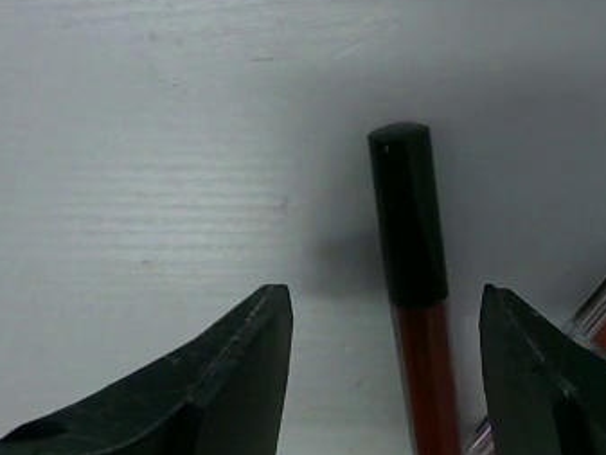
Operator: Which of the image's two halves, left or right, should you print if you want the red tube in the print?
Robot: right
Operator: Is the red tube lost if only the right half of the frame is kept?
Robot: no
